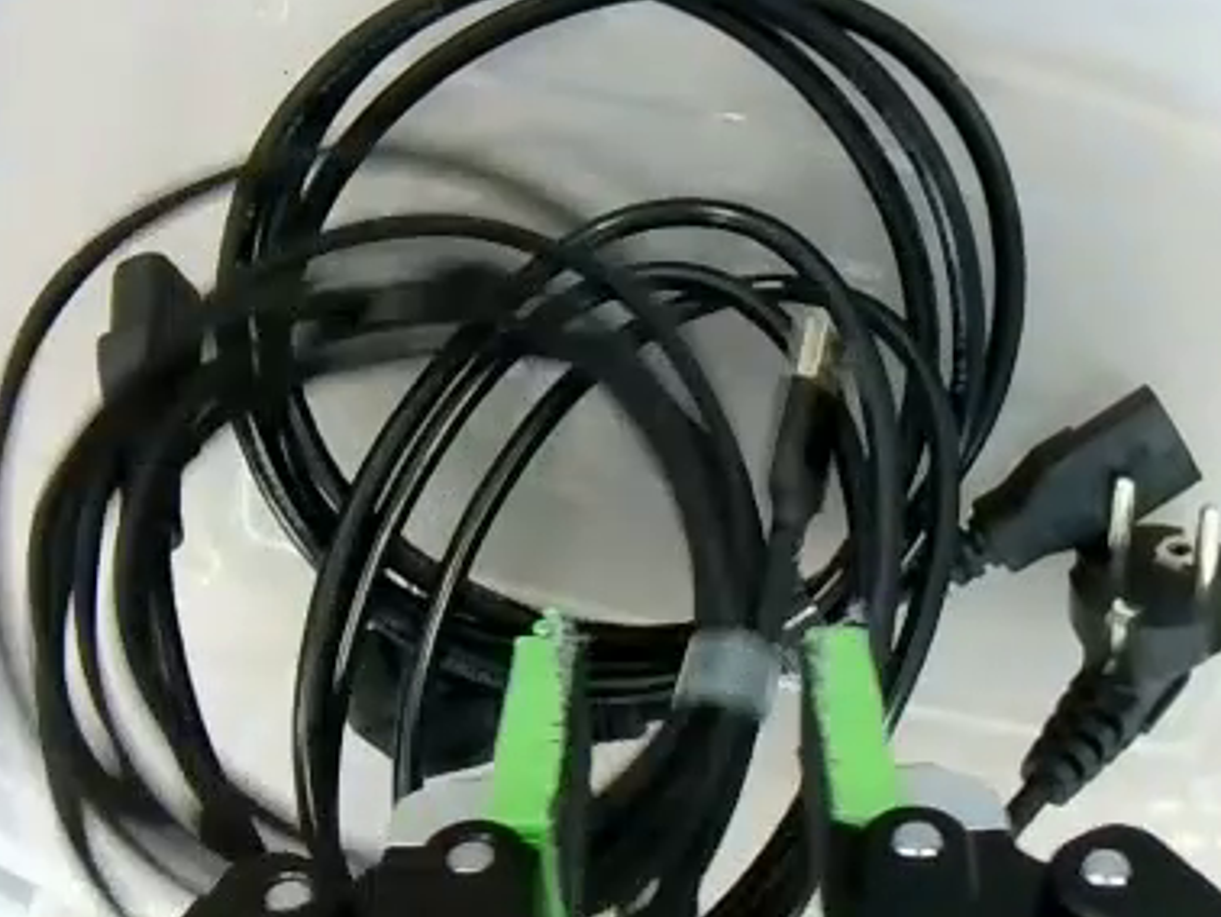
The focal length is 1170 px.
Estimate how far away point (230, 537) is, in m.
0.263
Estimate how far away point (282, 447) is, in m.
0.215
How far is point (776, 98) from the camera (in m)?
0.231
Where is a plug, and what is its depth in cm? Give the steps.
Location: (1048, 511)
Edges: (970, 558), (1174, 428)
Apparent size = sqrt((1174 - 970)^2 + (558 - 428)^2) = 242 px
True size: about 4.9 cm
Distance from the camera = focal length * true size / apparent size = 1170 * 4.9 / 242 = 23.7 cm
